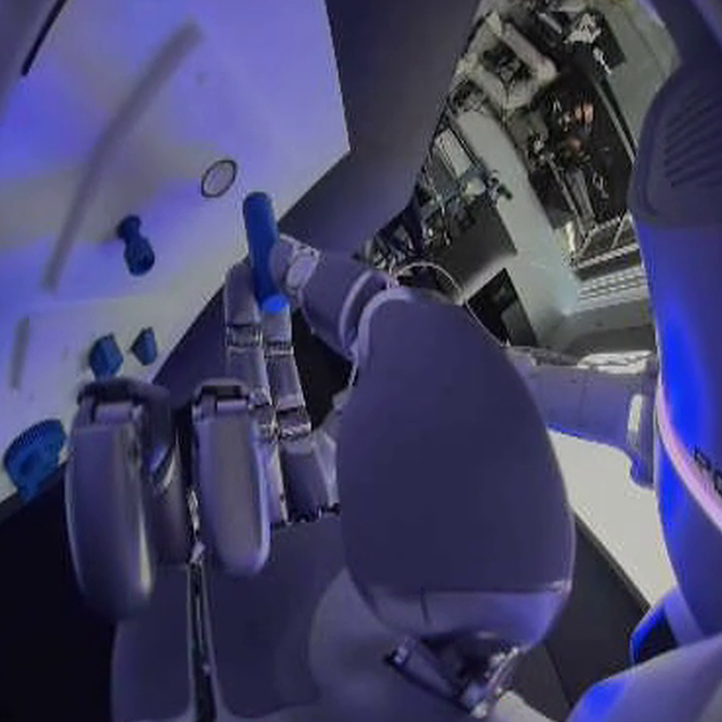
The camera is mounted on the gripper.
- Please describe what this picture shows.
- A robotic hand grips a blue cylindrical object beside a pale surface holding several other blue parts, with a cluttered room visible in the background.
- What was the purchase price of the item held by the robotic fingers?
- The price of that item cannot be determined from the photo.
- distance from camera to the stubby blue pin at (132, 251)? Roughly is fine. Tell me briefly.
- About 8 cm.
- what depth is the surface at (335, 120) at
Roughly is fine. Tell me briefly.
- Around 15 cm.
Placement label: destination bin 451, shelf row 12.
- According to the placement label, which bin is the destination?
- The destination is bin 451.
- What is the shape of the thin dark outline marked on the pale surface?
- The outline is roughly circular.
- Please tell me the depth of the surface at (253, 145) as seen from the camera. Roughly is fine. Tell me briefly.
- Somewhere near 12 cm.
- From where this photo was taken, how far away is the surface at (108, 325)? Roughly is fine. Tell me briefly.
- About 12 cm from the camera.
